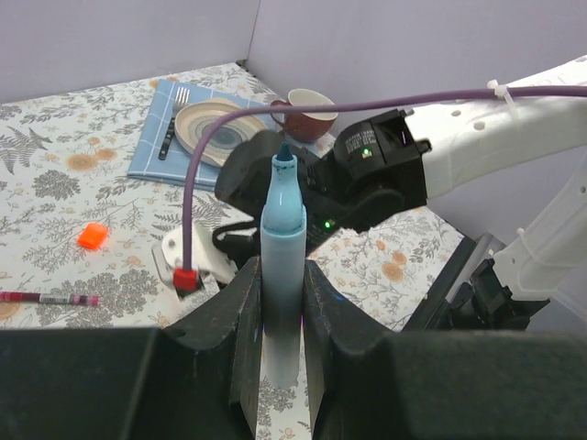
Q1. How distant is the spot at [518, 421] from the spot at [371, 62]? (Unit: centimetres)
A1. 83.2 centimetres.

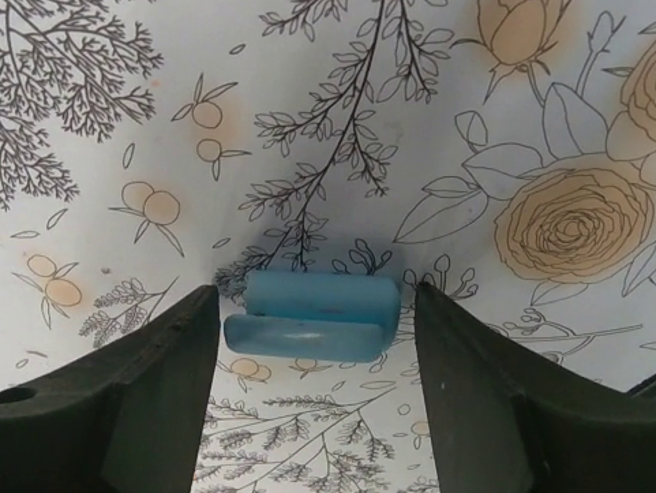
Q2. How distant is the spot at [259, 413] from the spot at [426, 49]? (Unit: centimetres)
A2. 13.8 centimetres.

